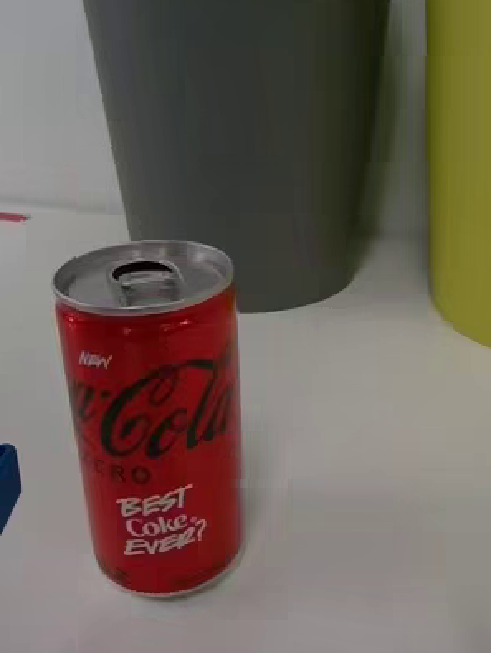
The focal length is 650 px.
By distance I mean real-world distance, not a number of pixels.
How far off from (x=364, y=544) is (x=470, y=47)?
0.733 ft

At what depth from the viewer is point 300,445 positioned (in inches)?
11.15

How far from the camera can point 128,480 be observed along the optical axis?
18.9cm

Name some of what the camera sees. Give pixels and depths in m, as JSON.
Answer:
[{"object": "can", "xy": [147, 415], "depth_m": 0.179}]

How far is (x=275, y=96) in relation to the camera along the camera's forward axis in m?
0.34

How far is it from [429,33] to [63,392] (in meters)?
0.27

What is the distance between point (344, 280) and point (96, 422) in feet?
0.91

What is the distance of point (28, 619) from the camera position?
0.21 metres

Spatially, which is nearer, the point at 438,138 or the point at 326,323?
the point at 438,138

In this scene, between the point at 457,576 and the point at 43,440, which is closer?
the point at 457,576

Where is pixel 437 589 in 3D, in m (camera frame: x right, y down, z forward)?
(0.061, 0.084, 0.214)

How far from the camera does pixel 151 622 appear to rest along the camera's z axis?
8.14 inches

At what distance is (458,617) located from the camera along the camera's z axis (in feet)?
0.67

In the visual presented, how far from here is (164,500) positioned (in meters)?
0.19

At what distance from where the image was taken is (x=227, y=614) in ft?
0.68

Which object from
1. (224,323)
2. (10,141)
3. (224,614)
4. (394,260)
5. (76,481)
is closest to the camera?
(224,323)

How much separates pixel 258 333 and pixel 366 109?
147mm

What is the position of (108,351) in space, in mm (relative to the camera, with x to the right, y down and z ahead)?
(-36, 6, 171)
